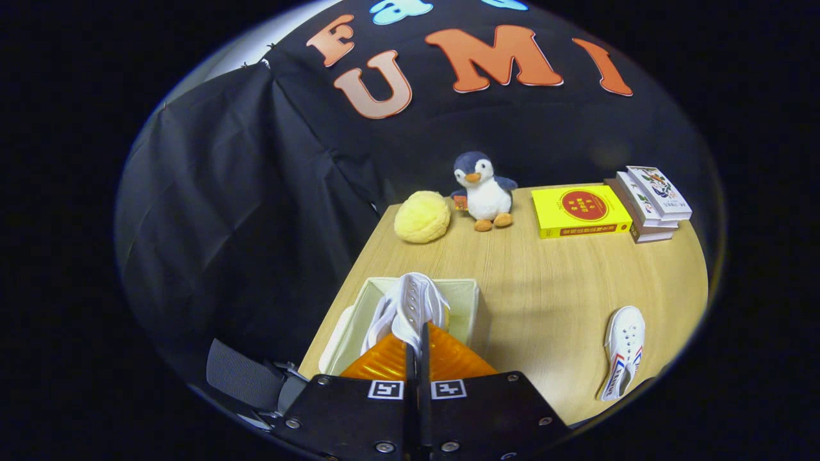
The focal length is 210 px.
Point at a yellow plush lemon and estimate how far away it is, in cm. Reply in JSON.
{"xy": [423, 215], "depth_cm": 55.0}
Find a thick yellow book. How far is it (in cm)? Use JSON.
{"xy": [579, 210], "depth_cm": 40.8}
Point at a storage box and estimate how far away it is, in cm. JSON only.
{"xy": [459, 289], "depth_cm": 27.5}
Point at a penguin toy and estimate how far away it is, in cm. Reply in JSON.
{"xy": [488, 187], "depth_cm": 49.6}
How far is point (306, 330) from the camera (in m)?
0.878
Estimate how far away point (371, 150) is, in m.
0.872
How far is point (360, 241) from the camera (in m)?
1.102
